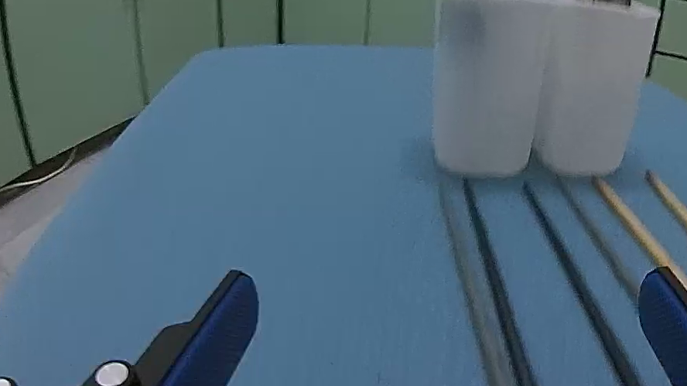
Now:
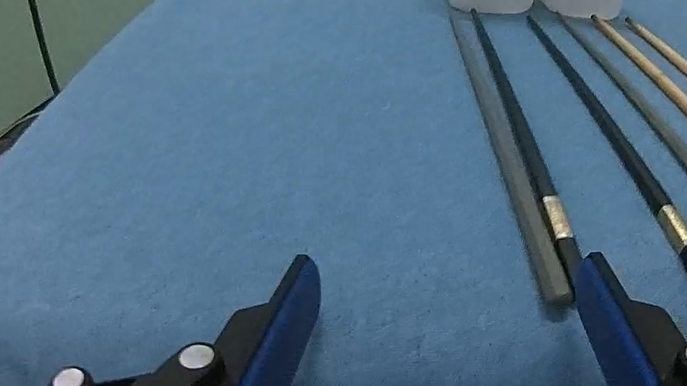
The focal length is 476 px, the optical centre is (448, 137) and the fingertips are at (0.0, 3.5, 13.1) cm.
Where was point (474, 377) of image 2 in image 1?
out of view
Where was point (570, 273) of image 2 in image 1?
out of view
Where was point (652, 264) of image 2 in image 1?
out of view
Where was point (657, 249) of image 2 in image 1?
out of view
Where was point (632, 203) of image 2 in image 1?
out of view
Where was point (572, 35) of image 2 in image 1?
[572, 209]
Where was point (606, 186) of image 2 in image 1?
out of view
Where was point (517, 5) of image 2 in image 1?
[512, 165]
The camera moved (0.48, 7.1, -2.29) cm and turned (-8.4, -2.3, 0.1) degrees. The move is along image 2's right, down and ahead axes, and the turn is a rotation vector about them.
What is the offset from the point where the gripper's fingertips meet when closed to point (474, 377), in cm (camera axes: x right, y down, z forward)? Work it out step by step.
In image 1: out of view, so can't triangulate
Depth by eye ≈ 11.5 cm
Right of the camera ≈ 0.7 cm
Down from the camera ≈ 6.4 cm
From the fingertips = (right, down, depth) − fingertips = (0.7, 6.4, 11.5) − (0.0, 3.5, 13.1) = (0.7, 2.9, -1.6) cm
Would the fingertips close on that exact spot? no
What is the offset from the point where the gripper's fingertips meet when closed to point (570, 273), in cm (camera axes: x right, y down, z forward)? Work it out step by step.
In image 1: out of view, so can't triangulate
Depth by eye ≈ 14.1 cm
Right of the camera ≈ 3.8 cm
Down from the camera ≈ 4.3 cm
From the fingertips = (right, down, depth) − fingertips = (3.8, 4.3, 14.1) − (0.0, 3.5, 13.1) = (3.8, 0.8, 1.0) cm
Would the fingertips close on that exact spot? maybe
